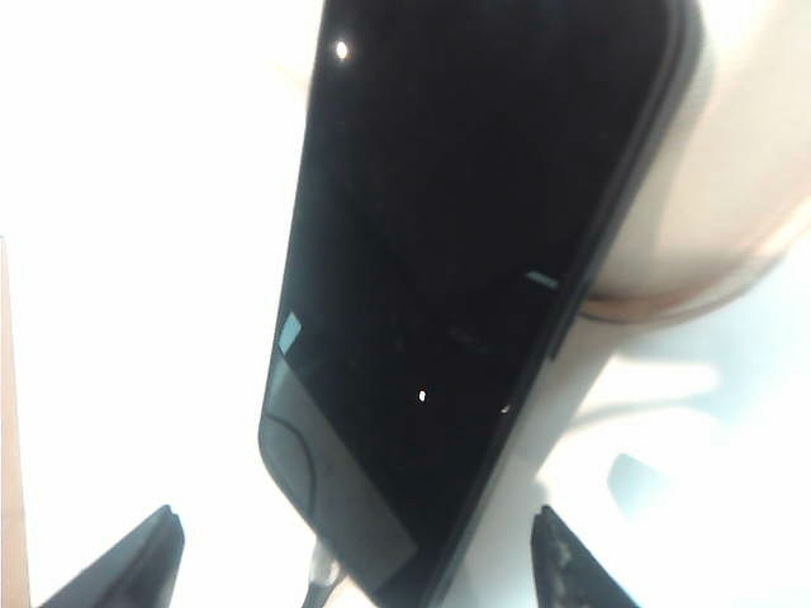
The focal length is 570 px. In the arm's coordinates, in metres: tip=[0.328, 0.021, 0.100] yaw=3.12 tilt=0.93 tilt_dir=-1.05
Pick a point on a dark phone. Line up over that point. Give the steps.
Dark phone: pixel (479, 139)
Where the gripper would land: (486, 501)
Error right in the image ≈ 0.017 m
Error up in the image ≈ 0.069 m
Image right, in the arm's axes = (cos(yaw), sin(yaw)) = (cos(3.12), sin(3.12)) = (-1.000, 0.022)
Image up, in the arm's axes = (-sin(yaw), cos(yaw)) = (-0.022, -1.000)
Move = error right · image right + error up · image up = 0.017 · (-1.000, 0.022) + 0.069 · (-0.022, -1.000) = (-0.019, -0.069) m
New position = tip + move = (0.328, 0.021) + (-0.019, -0.069) = (0.309, -0.048) m
Distance to move = √((-0.019)² + (-0.069)²) = 0.072 m
Lined up before the move (within 0.02 m)? 0.072 ≥ 0.02, so no
